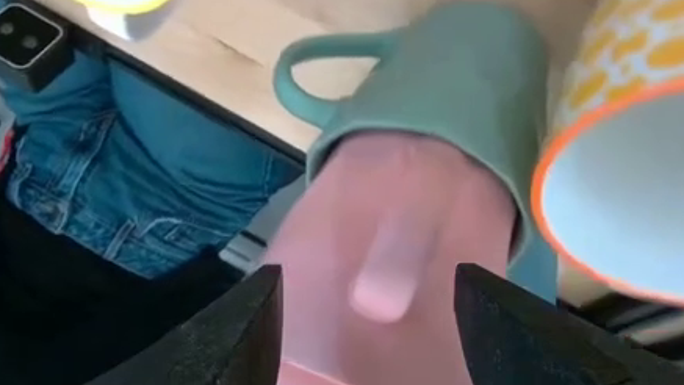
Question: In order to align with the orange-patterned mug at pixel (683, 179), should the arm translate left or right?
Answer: right

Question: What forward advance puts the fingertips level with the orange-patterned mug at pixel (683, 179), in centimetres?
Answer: 4.0 cm

